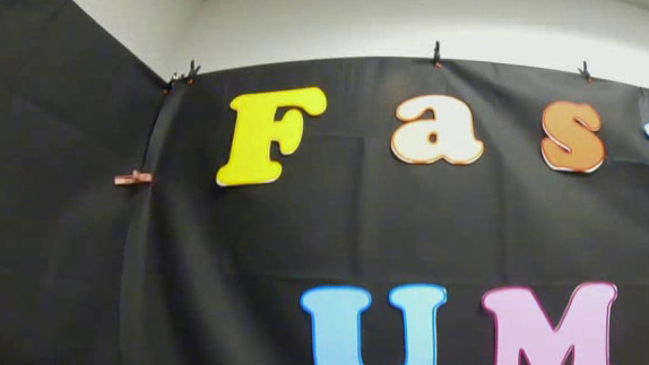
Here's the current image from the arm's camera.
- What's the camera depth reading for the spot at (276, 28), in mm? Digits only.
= 1207
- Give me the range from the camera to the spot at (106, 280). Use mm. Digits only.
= 790
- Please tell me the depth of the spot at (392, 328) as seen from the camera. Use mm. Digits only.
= 719
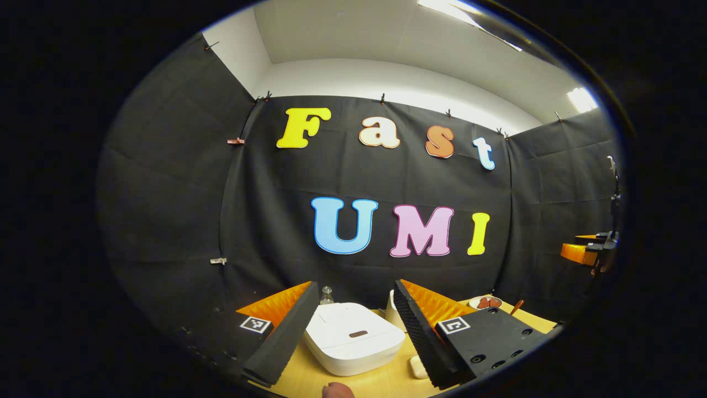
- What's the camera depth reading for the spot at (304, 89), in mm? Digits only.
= 948
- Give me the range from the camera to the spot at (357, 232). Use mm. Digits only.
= 856
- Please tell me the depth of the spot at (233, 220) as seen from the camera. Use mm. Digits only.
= 786
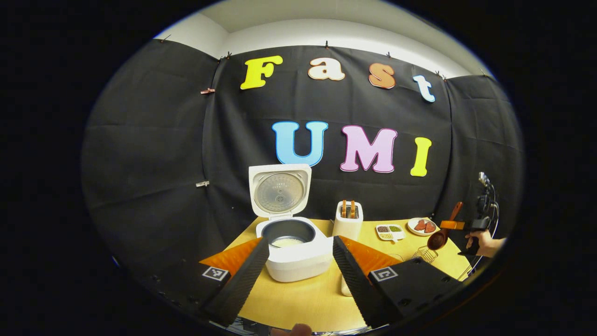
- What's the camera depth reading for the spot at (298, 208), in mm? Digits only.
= 643
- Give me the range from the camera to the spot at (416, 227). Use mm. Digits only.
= 610
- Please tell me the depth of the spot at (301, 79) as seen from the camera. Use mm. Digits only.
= 761
